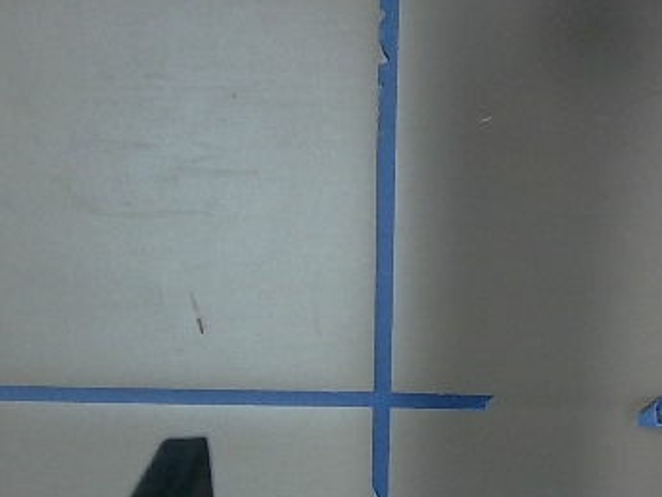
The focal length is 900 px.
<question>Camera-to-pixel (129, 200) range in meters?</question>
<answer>0.490 m.</answer>
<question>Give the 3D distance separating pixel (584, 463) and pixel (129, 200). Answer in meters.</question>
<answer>0.299 m.</answer>
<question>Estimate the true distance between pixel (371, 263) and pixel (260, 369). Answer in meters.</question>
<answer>0.090 m.</answer>
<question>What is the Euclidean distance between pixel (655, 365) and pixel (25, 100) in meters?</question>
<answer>0.368 m.</answer>
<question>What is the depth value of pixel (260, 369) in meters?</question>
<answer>0.516 m.</answer>
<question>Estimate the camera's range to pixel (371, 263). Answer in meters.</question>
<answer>0.489 m.</answer>
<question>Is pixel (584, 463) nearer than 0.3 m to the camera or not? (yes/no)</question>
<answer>No.</answer>
